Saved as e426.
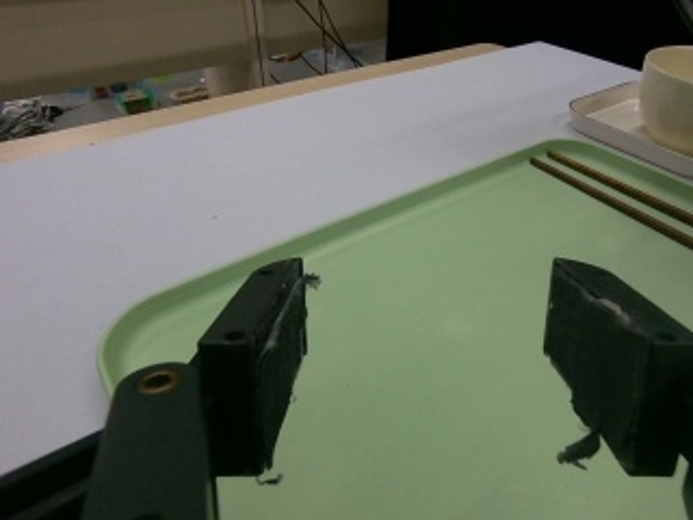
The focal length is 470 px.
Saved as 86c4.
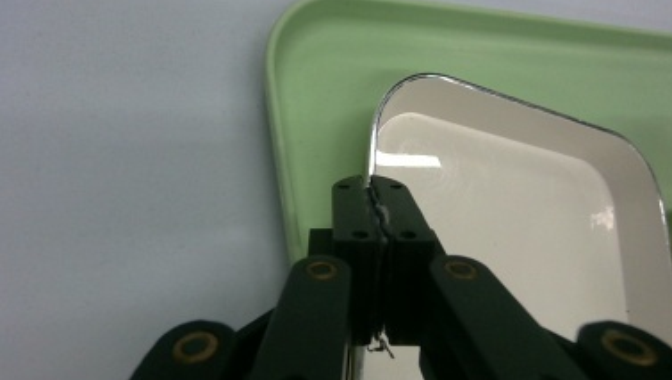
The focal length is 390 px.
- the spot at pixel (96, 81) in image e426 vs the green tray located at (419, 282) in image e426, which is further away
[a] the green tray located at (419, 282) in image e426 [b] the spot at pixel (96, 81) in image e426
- b
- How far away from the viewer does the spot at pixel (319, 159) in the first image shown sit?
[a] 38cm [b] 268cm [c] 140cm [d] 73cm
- a
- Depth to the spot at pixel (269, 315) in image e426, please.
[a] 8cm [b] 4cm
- a
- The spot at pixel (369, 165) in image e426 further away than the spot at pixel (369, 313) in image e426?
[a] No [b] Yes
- b
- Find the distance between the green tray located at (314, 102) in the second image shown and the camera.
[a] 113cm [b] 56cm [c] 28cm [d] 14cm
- d
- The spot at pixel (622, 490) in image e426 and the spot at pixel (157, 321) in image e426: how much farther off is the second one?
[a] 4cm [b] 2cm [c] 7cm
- c
